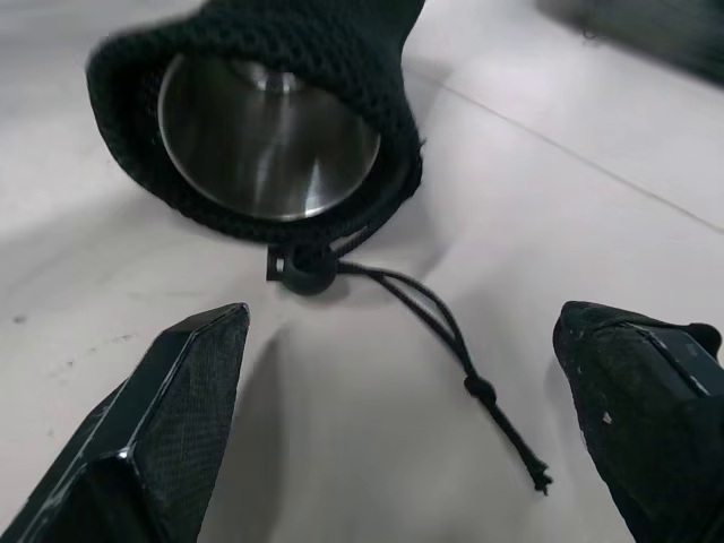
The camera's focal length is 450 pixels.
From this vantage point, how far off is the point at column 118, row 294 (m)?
0.117 metres
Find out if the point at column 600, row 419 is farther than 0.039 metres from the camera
yes
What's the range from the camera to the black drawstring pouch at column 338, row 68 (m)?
0.092 metres
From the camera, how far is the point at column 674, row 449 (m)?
0.062 metres
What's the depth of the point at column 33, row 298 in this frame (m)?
0.114 metres
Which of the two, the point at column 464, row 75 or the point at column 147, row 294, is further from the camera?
the point at column 464, row 75
